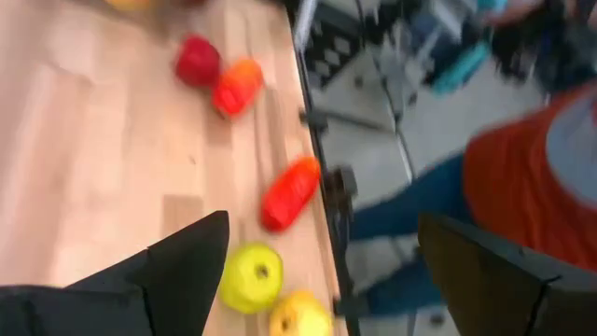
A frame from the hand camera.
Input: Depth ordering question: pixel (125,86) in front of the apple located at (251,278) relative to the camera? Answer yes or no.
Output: No.
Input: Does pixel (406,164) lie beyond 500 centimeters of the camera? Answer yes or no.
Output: No.
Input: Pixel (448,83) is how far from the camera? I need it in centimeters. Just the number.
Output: 197.0
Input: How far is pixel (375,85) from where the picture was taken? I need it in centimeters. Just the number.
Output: 247.5
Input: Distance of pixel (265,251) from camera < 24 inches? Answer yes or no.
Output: Yes.
